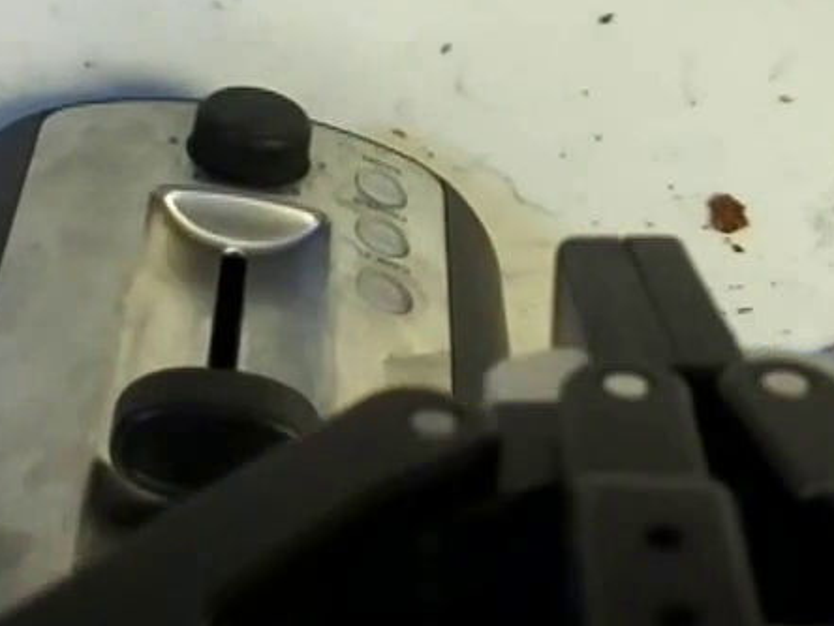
Tell me how wide the dial is. No need to be exact.

0.03 metres

